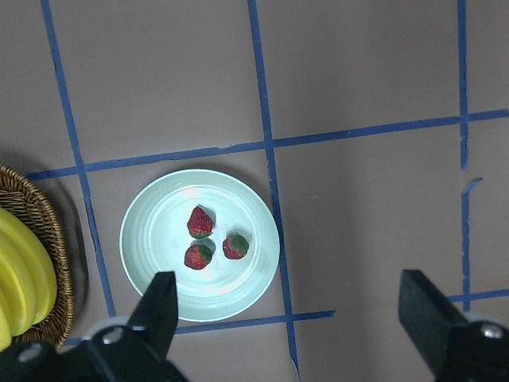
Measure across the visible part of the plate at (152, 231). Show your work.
True span ≈ 20.0 cm
Edge pixels: (132, 202), (269, 286)
Span in pixels = √((269 − 132)² + (286 − 202)²) = 161 px
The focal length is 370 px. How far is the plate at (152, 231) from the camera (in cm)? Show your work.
Distance = focal length × true span / span in pixels = 370 × 20.0 / 161 = 46.0 cm
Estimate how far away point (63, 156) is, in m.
0.465
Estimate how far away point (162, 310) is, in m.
0.123
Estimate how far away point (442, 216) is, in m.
0.476
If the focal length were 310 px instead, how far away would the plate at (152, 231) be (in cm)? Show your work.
Distance = focal length × true span / span in pixels = 310 × 20.0 / 161 = 38.5 cm
